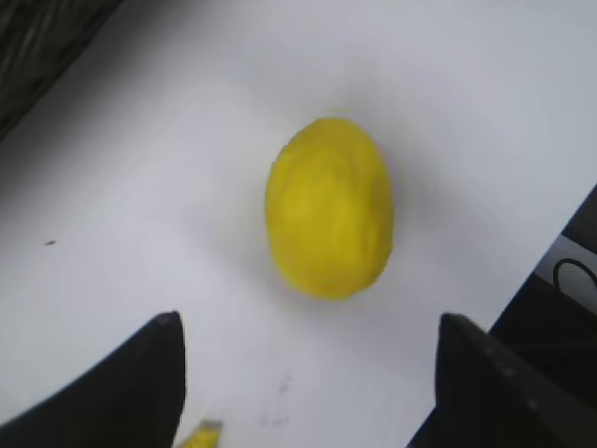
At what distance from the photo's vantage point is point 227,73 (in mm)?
267

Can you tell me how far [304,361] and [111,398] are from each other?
0.203 m

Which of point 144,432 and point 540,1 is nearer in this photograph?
point 144,432

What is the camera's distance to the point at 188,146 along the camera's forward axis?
0.268 m

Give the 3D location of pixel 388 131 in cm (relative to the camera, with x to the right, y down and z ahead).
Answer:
(4.8, -5.0, 27.6)

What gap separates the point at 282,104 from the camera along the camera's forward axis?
271mm

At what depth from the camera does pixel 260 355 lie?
0.275m

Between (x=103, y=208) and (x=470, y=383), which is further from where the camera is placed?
(x=103, y=208)

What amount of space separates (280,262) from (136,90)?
0.120 m

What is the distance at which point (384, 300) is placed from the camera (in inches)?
11.02

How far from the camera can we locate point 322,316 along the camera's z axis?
27.7cm

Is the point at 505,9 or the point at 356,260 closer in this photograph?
the point at 356,260

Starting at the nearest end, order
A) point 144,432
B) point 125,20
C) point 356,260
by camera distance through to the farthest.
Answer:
point 144,432 < point 356,260 < point 125,20

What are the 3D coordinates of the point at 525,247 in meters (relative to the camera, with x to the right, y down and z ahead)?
(0.125, 0.013, 0.285)

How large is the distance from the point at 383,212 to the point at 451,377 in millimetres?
106

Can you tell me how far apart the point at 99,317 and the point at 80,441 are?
8.07 inches

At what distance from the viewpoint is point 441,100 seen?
10.89 inches

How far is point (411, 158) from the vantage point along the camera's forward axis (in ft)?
0.912

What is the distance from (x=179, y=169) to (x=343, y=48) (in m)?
0.107

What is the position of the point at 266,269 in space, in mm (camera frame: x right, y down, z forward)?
(-17, 24, 274)

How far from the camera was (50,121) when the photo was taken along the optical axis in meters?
0.257

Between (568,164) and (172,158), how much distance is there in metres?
0.214

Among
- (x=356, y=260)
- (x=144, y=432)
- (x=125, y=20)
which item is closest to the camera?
(x=144, y=432)
